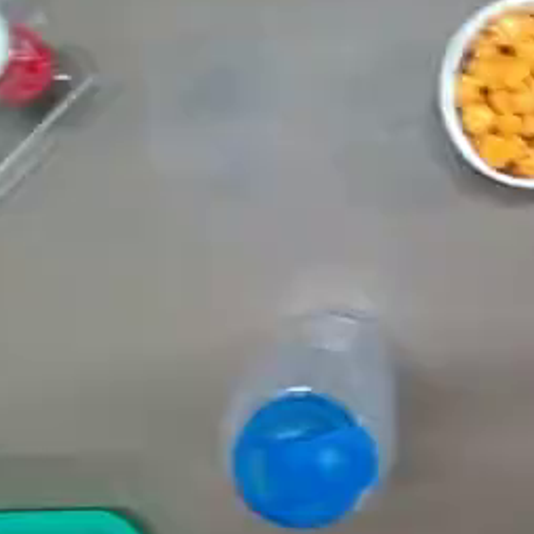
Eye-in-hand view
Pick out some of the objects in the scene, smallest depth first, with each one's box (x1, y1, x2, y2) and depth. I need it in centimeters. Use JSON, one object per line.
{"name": "clear bottle blue cap", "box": [231, 391, 378, 530], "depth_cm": 36.3}
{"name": "clear plastic container", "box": [225, 311, 395, 530], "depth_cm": 36.4}

